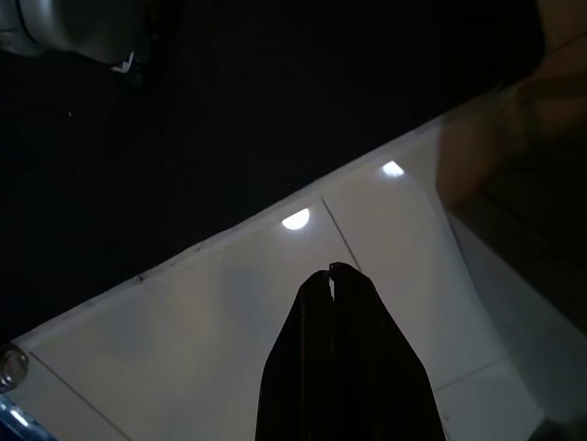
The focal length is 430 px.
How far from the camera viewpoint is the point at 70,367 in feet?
2.761

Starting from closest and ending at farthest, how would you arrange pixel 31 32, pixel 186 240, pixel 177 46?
1. pixel 31 32
2. pixel 177 46
3. pixel 186 240

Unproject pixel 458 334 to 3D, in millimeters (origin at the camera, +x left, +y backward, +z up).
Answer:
(-342, -889, -236)

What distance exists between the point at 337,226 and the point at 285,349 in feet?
2.285

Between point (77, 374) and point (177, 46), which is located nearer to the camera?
point (177, 46)

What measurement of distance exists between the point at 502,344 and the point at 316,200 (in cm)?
52.3

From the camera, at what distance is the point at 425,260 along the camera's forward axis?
0.816 m

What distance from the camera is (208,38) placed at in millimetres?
598

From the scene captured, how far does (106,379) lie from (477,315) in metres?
0.756

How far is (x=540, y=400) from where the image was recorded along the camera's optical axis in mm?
836

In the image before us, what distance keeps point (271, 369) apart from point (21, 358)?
3.066ft

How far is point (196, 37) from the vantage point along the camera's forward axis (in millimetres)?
595

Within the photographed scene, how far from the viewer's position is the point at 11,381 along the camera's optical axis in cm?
79.1

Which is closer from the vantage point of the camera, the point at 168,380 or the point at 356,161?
the point at 356,161

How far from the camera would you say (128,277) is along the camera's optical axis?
0.773 m

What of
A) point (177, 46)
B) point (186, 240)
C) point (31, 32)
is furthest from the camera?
point (186, 240)

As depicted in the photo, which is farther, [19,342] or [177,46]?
[19,342]

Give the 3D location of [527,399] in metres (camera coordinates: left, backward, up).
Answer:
(-0.535, -0.986, -0.408)

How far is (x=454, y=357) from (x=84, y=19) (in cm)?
89.1

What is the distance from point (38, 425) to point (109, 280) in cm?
37.7

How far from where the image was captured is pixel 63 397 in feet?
2.843

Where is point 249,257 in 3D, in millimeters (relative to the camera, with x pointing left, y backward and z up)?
(80, -776, -67)

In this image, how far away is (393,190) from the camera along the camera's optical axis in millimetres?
753
